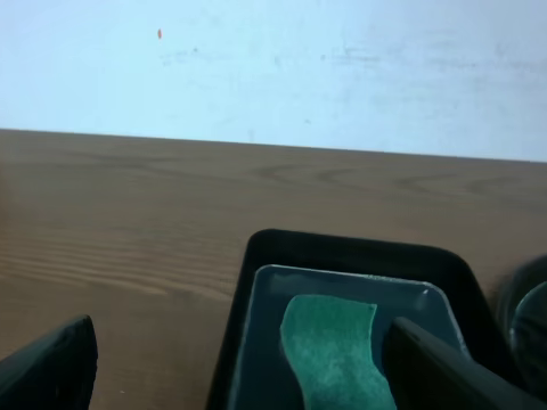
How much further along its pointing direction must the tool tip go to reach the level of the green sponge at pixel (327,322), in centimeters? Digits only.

12.7

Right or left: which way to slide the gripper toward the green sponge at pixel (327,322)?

right

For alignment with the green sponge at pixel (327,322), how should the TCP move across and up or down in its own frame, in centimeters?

right by 6.1 and down by 11.7

